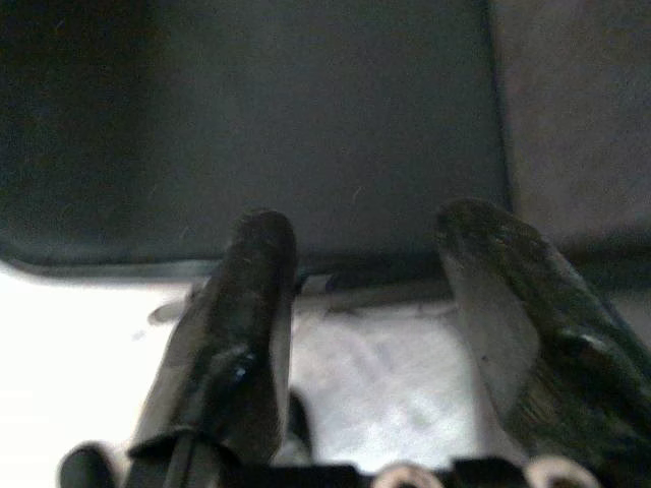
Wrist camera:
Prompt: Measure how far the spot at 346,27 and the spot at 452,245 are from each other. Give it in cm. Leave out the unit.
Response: 28.4

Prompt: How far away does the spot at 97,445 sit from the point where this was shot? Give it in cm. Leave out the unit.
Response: 61.4

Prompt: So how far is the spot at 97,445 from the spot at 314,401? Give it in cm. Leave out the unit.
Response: 33.3

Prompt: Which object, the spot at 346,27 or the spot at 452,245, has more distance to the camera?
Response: spot at 346,27

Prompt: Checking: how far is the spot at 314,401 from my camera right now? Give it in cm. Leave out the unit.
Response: 64.7

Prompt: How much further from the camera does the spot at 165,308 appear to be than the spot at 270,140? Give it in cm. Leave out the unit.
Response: 34.8

